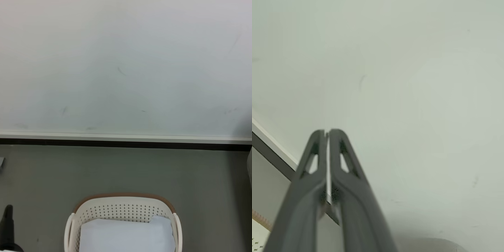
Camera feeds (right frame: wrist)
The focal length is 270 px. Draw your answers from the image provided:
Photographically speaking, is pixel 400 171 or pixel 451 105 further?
pixel 400 171

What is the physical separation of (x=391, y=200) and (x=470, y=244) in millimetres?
309

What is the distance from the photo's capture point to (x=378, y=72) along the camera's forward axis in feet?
2.046

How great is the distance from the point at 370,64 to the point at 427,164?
12.55 inches

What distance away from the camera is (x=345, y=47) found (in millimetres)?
589

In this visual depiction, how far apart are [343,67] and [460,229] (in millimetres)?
622

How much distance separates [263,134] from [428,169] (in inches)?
17.96

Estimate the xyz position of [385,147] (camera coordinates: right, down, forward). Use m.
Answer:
(0.018, 0.057, 0.733)

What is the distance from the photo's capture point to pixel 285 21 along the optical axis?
553mm

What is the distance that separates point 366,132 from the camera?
0.706 metres

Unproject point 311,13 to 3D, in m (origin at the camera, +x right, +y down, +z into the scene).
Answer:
(-0.139, -0.239, 0.548)

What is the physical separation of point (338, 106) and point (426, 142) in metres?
0.244

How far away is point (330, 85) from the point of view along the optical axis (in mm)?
635

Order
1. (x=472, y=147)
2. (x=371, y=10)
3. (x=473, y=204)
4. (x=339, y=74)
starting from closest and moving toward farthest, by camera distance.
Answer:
1. (x=371, y=10)
2. (x=339, y=74)
3. (x=472, y=147)
4. (x=473, y=204)

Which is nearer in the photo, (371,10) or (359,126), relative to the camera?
(371,10)

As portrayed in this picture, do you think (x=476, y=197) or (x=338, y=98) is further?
(x=476, y=197)

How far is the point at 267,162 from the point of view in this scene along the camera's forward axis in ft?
2.405

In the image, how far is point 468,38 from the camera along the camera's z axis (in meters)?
0.594

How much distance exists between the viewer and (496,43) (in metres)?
0.601

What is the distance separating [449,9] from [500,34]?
0.117 meters

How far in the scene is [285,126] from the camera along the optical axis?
2.269ft

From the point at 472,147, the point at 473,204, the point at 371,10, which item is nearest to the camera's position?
the point at 371,10

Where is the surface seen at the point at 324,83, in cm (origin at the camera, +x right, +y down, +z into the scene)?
(-12.6, -10.2, 63.1)
